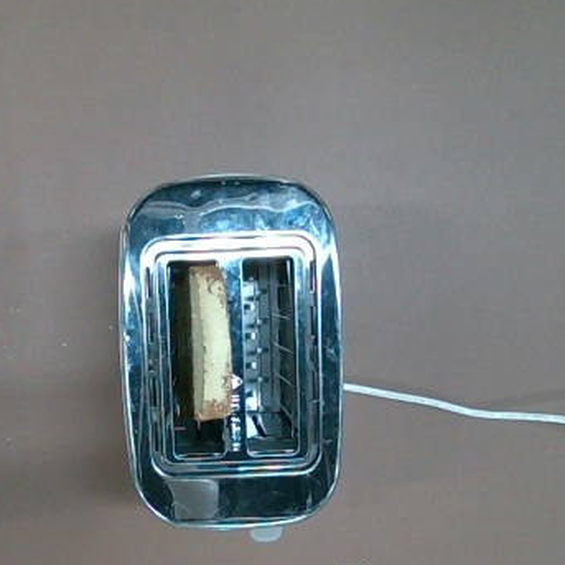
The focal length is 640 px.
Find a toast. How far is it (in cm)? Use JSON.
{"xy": [205, 341], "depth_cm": 44.0}
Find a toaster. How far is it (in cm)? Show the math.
Pixel: (229, 216)
Opposite edges: (223, 174), (247, 528)
Size in the image = sqrt((247 - 223)^2 + (528 - 174)^2) = 355 px
True size ≈ 25.1 cm
Depth = focal length * true size / size in the image = 640 * 25.1 / 355 = 45.3 cm
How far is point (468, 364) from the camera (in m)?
0.627
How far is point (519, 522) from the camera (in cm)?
64.0
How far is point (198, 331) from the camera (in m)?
0.442
